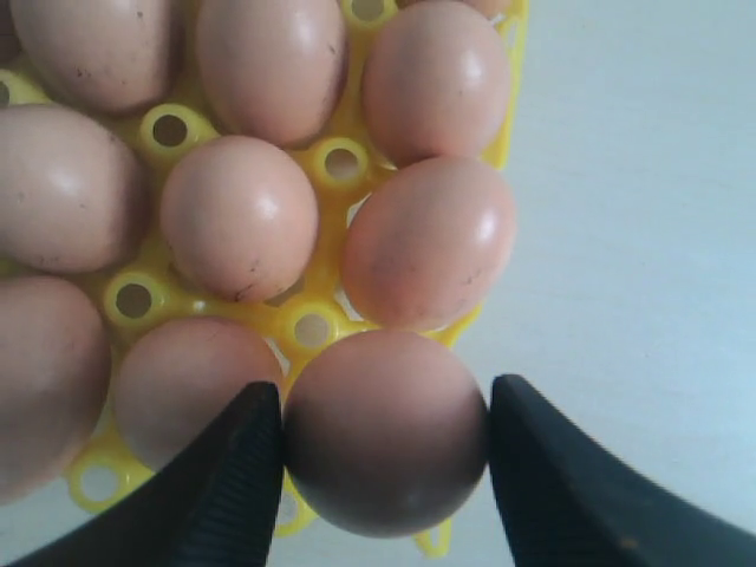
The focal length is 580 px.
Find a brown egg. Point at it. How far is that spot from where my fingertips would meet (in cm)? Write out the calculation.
Where the fingertips would meet: pixel (383, 424), depth: about 12.0 cm
Brown egg: pixel (384, 414), depth: about 10.2 cm
Ahead = object depth - fingertip depth = 10.2 - 12.0 = -1.8 cm
Right of the fingertips: about 0.0 cm
Down from the fingertips: about -0.7 cm
Total distance = sqrt(ahead^2 + right^2 + down^2) = sqrt((-1.8)^2 + 0.0^2 + (-0.7)^2) = 1.9 cm
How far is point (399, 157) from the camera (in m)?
0.163
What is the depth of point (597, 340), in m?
0.215
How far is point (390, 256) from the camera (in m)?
0.149
